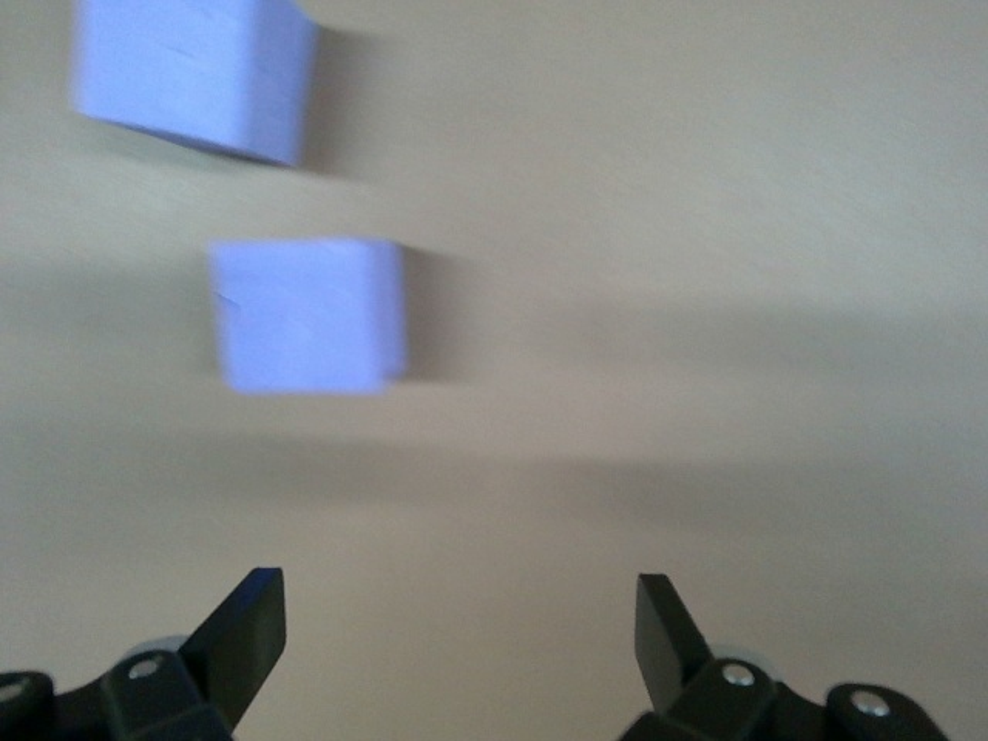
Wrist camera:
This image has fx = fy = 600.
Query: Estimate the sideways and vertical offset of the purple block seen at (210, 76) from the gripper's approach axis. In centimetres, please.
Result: Aligning the claw with the purple block seen at (210, 76) in the tool frame takes 9.1 cm left and 16.4 cm up.
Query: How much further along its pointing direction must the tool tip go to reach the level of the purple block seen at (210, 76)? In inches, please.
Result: The purple block seen at (210, 76) is 2.3 in ahead.
